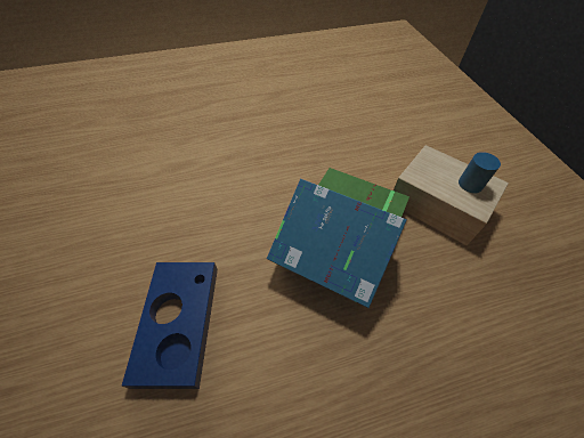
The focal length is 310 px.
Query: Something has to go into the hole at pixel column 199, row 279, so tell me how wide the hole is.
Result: 9mm
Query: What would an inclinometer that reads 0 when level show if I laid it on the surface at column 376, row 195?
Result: 0 degrees
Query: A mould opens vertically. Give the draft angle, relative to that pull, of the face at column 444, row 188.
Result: 90 degrees
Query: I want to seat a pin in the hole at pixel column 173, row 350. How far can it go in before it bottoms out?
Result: 12mm
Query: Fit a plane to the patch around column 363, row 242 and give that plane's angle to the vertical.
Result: 57 degrees
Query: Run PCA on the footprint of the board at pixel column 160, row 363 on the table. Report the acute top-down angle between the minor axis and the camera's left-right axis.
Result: 0 degrees
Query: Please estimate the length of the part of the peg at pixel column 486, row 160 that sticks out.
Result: 32mm
